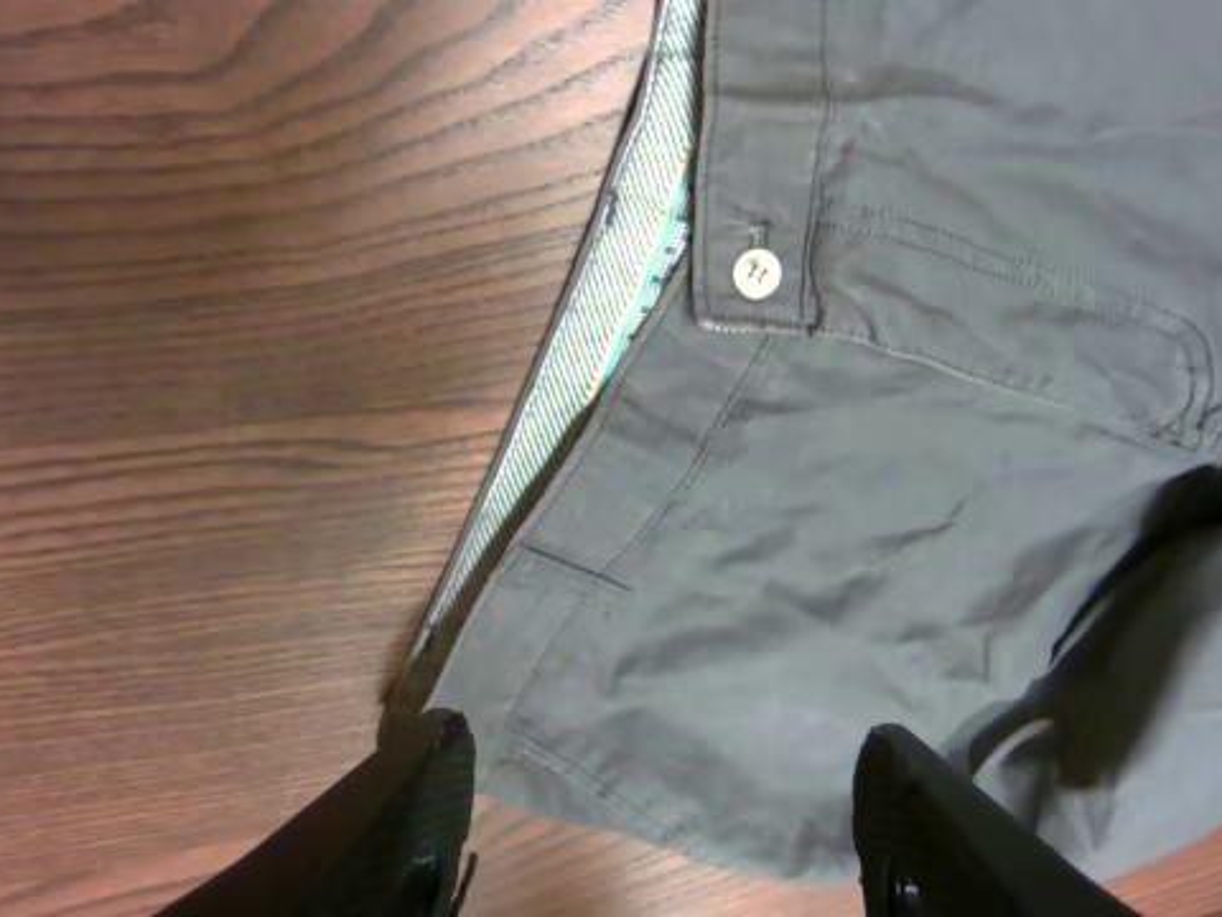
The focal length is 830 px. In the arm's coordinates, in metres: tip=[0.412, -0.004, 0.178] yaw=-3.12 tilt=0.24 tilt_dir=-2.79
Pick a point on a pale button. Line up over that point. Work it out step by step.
Pale button: at (754, 266)
Going straight down, the gripper lands at: (533, 356)
Offset right in the image: about 0.073 m
Offset up in the image: about 0.026 m
Image right, in the arm's axes = (cos(yaw), sin(yaw)) = (cos(-3.12), sin(-3.12)) = (-1.000, -0.022)
Image up, in the arm's axes = (-sin(yaw), cos(yaw)) = (0.022, -1.000)
Move = offset right * image right + offset up * image up = 0.073 * (-1.000, -0.022) + 0.026 * (0.022, -1.000) = (-0.072, -0.028) m
Target = tip + move = (0.412, -0.004) + (-0.072, -0.028) = (0.340, -0.032) m
Length of the move = sqrt((-0.072)^2 + (-0.028)^2) = 0.077 m
Lined up before the move (within 0.02 m)? 0.077 >= 0.02, so no
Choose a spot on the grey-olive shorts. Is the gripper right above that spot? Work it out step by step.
Grey-olive shorts: at (991, 495)
Going straight down, the gripper lands at: (533, 356)
Offset right in the image: about 0.173 m
Offset up in the image: about -0.063 m
Image right, in the arm's axes = (cos(yaw), sin(yaw)) = (cos(-3.12), sin(-3.12)) = (-1.000, -0.022)
Image up, in the arm's axes = (-sin(yaw), cos(yaw)) = (0.022, -1.000)
Move = offset right * image right + offset up * image up = 0.173 * (-1.000, -0.022) + (-0.063) * (0.022, -1.000) = (-0.174, 0.059) m
Target = tip + move = (0.412, -0.004) + (-0.174, 0.059) = (0.238, 0.055) m
Length of the move = sqrt((-0.174)^2 + 0.059^2) = 0.184 m
Lined up (within 0.02 m)? 0.184 >= 0.02, so no
